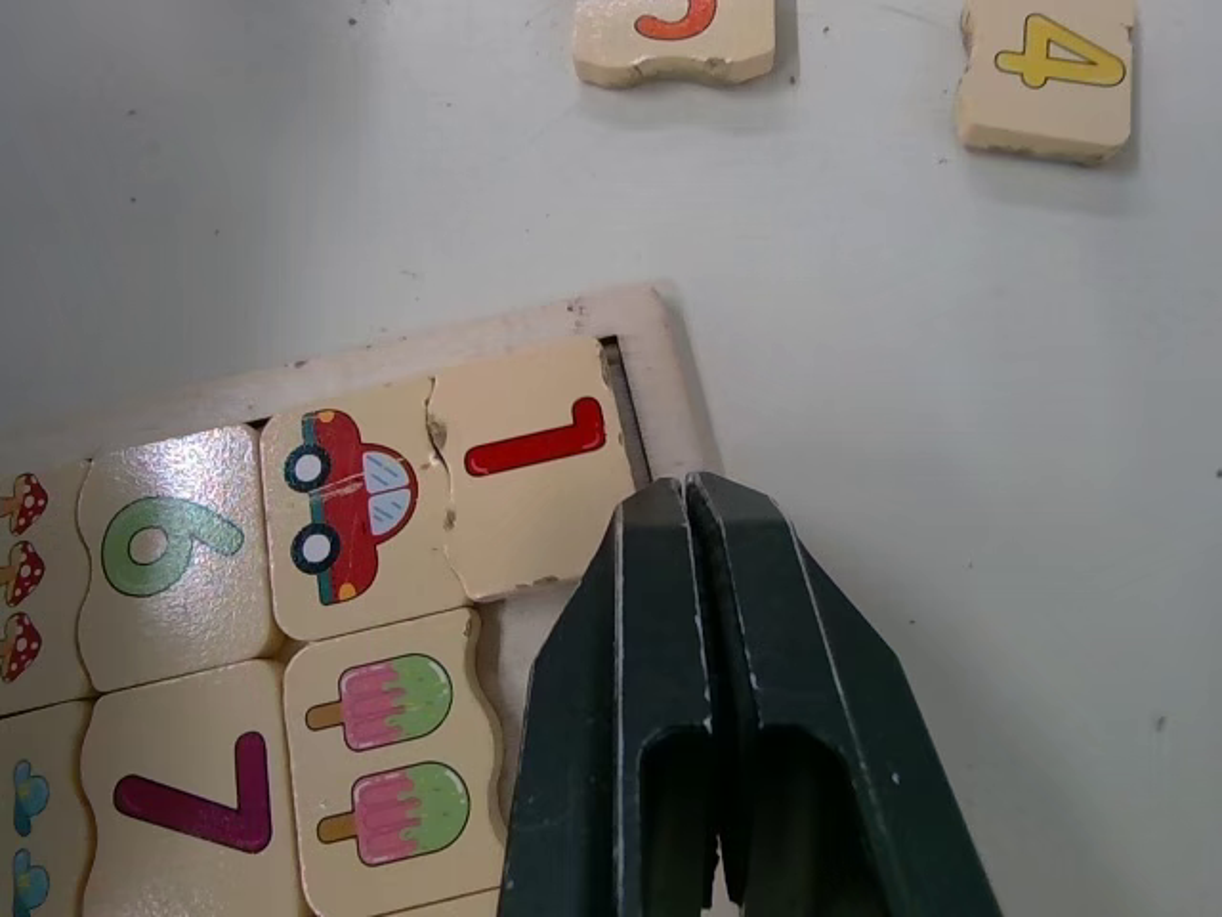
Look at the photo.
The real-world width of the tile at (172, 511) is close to 26 millimetres.
